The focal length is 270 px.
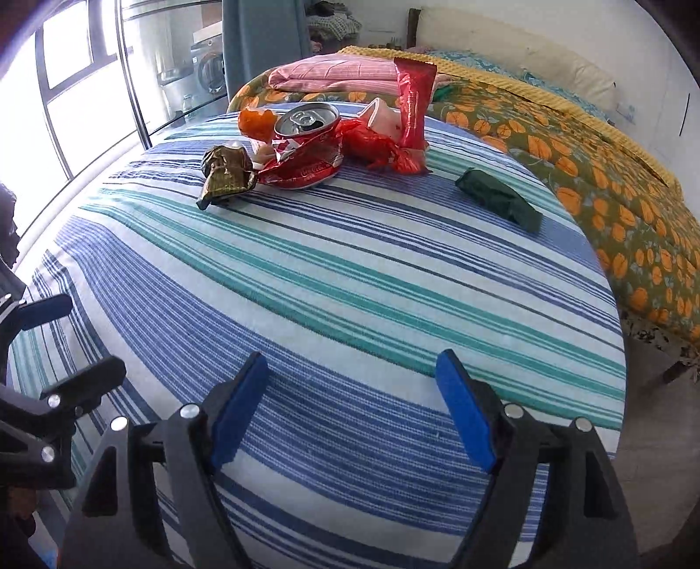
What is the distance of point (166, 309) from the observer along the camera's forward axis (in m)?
0.14

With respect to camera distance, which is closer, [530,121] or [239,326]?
[239,326]

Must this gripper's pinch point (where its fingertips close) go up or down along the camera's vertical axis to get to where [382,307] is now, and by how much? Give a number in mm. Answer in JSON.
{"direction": "up", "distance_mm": 28}

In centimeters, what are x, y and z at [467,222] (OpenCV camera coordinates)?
(9.0, -5.2, 18.8)

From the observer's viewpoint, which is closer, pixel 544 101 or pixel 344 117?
pixel 344 117

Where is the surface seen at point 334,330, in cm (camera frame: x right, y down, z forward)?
(-0.8, 2.0, 13.3)

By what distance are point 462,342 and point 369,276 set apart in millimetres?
63

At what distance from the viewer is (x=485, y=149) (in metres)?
0.29

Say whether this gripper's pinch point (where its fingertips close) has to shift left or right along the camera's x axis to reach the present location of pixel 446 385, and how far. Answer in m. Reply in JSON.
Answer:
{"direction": "right", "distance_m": 0.039}

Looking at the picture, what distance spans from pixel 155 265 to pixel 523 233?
0.947 ft

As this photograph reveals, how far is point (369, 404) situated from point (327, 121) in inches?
7.90

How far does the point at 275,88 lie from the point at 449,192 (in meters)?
0.49

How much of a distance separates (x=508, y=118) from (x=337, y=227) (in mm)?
420

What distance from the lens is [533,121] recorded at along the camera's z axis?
404 millimetres

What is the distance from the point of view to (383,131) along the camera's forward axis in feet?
0.73

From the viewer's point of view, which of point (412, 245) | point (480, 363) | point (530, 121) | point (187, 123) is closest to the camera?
point (480, 363)

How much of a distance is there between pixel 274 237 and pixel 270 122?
116mm

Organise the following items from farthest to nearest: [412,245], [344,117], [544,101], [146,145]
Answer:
[146,145]
[544,101]
[344,117]
[412,245]

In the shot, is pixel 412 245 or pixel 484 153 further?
pixel 484 153

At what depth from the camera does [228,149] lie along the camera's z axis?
0.675 ft

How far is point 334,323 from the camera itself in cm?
13.5

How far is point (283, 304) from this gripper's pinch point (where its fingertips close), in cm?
4.9

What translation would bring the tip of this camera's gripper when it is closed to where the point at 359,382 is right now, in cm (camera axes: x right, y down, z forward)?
(0.3, 0.5, -1.2)

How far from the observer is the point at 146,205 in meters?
0.21

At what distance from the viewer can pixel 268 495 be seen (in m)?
0.08

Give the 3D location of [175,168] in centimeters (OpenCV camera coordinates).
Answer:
(-21.8, -15.2, 25.8)

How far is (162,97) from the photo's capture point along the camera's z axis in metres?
1.70
